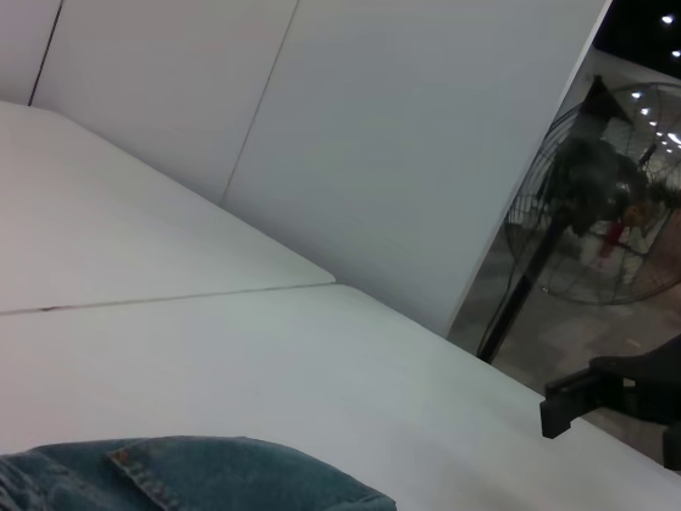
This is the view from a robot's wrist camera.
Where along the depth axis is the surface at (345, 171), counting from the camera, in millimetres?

The surface at (345, 171) sits about 1000 millimetres away.

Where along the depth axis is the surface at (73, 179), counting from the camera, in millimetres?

The surface at (73, 179) sits about 896 millimetres away.

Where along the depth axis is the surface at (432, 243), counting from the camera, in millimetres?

The surface at (432, 243) sits about 955 millimetres away.

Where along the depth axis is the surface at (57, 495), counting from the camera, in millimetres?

The surface at (57, 495) sits about 346 millimetres away.

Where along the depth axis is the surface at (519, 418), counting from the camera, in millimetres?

The surface at (519, 418) sits about 743 millimetres away.

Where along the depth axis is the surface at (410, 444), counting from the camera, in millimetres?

The surface at (410, 444) sits about 583 millimetres away.

